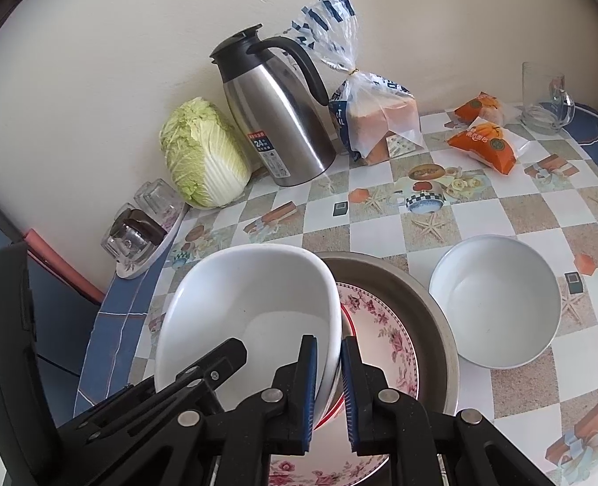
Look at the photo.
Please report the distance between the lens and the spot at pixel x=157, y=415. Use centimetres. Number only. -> 7.9
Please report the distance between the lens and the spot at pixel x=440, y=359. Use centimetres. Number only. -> 14.9
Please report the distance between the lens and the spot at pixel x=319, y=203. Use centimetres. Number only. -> 39.6
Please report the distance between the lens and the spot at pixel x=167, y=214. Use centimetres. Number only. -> 61.6
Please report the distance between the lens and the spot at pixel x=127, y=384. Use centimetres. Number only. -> 35.3
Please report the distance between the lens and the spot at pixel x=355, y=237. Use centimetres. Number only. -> 32.9
